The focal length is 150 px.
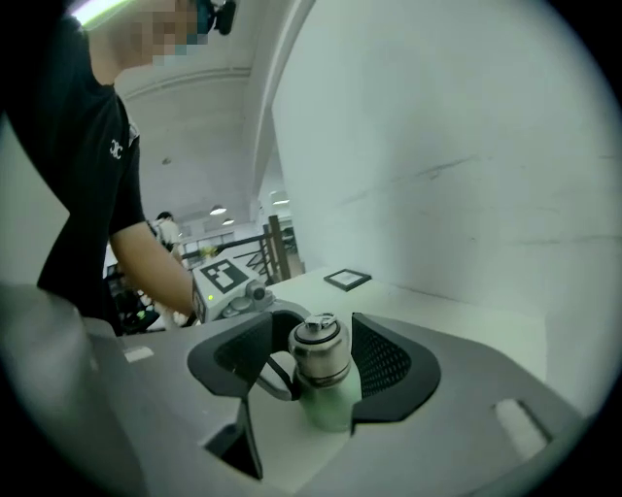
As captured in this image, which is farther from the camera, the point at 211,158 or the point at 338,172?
the point at 211,158

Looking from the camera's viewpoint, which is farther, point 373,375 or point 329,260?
point 329,260

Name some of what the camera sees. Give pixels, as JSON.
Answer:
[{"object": "lid", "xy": [320, 350]}]

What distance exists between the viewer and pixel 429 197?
0.258 metres

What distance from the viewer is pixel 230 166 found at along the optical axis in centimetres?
331.3

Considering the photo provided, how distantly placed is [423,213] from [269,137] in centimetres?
180.7

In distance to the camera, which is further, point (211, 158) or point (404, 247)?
point (211, 158)

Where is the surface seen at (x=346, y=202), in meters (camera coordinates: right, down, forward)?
(0.125, -0.152, 0.512)

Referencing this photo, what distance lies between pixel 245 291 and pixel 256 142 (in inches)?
80.91

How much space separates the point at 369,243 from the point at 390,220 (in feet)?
0.367

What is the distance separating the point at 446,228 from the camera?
0.788 ft

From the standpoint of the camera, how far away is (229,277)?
0.180 meters

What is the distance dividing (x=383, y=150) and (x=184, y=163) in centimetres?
422.6

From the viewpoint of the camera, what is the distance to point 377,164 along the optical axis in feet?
1.151

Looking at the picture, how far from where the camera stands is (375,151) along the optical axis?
0.342 metres

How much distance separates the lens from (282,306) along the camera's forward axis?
0.664ft

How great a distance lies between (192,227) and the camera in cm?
423.1

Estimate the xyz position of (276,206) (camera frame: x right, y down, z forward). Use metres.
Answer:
(-1.153, -1.233, 4.605)
